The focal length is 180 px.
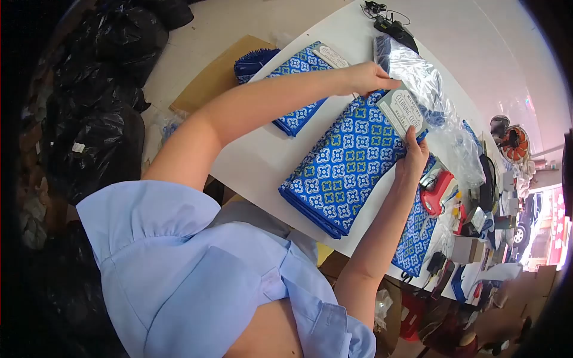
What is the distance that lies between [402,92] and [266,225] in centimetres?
43.7

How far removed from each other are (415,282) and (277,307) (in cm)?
54.6

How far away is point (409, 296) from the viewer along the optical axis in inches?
42.70

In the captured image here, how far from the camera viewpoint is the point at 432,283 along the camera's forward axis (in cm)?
43.1

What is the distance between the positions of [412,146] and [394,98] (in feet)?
0.318

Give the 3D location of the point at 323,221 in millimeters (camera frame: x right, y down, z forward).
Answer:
(55, 89, 335)

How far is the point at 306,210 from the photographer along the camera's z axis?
13.29 inches

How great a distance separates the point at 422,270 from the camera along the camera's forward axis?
1.475ft

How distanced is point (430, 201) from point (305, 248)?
37.6 centimetres

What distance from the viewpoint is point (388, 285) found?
80.2cm

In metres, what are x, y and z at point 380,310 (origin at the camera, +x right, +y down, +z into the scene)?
(0.437, 0.696, 0.667)

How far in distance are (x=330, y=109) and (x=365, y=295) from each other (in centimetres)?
42.0

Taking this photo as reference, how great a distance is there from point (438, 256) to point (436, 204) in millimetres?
225

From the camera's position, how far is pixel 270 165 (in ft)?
1.328

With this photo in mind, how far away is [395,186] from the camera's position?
31.5 centimetres

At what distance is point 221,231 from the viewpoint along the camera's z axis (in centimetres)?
19.5

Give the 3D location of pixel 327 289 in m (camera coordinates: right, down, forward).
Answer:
(0.051, 0.176, 0.239)

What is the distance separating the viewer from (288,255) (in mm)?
270
